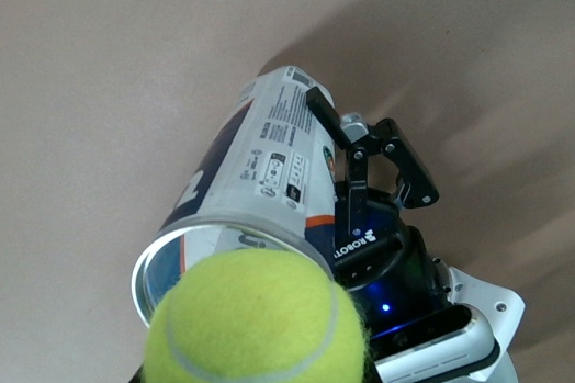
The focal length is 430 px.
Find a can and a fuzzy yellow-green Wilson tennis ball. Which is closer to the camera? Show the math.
Can: at (260, 190), depth ~ 16.2 cm
Fuzzy yellow-green Wilson tennis ball: at (254, 369), depth ~ 10.9 cm
Comparison: 10.9 < 16.2
Answer: fuzzy yellow-green Wilson tennis ball
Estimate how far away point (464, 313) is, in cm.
23.0
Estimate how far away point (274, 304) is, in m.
0.118
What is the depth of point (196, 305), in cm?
12.0
